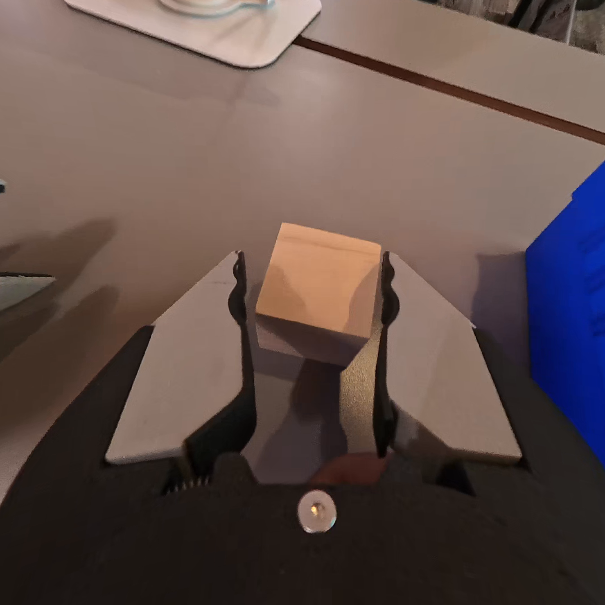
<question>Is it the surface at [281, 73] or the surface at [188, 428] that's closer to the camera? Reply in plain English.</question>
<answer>The surface at [188, 428] is closest.</answer>
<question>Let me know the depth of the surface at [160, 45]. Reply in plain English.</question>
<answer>Estimated at 29.8 cm.</answer>
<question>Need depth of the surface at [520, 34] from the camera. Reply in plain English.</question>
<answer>It's about 36.3 cm away.</answer>
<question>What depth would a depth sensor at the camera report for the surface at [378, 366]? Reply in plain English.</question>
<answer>I'd estimate 8.1 cm.</answer>
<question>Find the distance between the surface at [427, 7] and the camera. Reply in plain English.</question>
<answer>Close to 37.1 cm.</answer>
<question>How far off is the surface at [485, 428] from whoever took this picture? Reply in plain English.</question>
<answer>Roughly 6.6 cm from the viewpoint.</answer>
